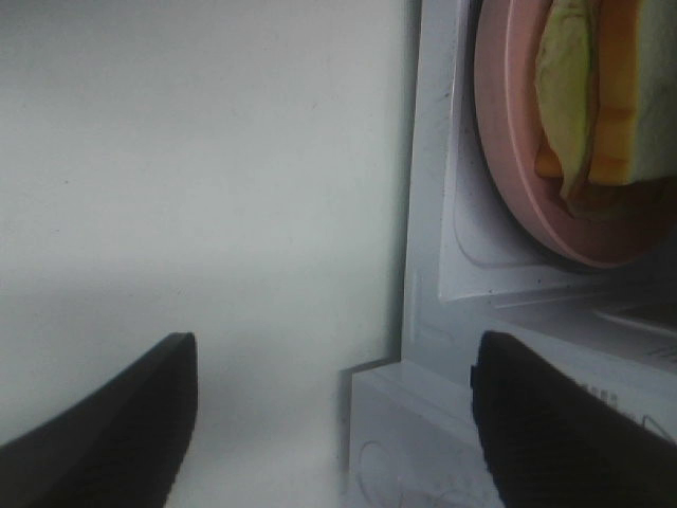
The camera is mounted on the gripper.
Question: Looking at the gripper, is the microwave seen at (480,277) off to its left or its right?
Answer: right

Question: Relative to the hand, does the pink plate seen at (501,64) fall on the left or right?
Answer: right

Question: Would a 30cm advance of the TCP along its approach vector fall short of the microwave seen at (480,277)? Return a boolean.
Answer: false

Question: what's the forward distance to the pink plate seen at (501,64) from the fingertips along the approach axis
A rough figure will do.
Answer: 14cm

